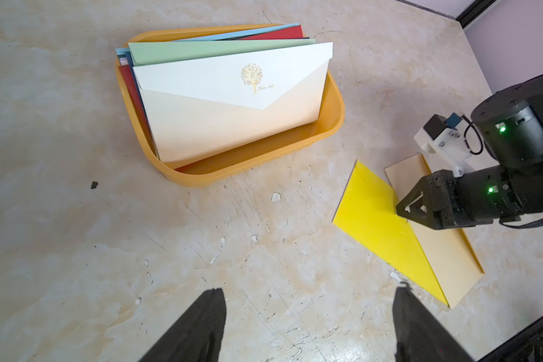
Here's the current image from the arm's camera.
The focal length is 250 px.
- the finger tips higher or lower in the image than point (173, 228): lower
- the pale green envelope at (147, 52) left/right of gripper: left
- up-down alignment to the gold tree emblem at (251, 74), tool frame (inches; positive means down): -1.7
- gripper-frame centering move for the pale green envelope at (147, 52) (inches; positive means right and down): -5.6, -2.6
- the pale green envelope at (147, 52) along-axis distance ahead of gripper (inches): 7.4
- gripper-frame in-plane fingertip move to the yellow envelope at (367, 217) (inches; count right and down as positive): 3.8, 6.1
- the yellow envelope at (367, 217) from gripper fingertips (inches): 11.8
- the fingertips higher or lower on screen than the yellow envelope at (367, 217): lower
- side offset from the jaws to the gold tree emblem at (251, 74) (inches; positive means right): -2.2
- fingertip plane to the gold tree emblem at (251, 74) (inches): 8.6
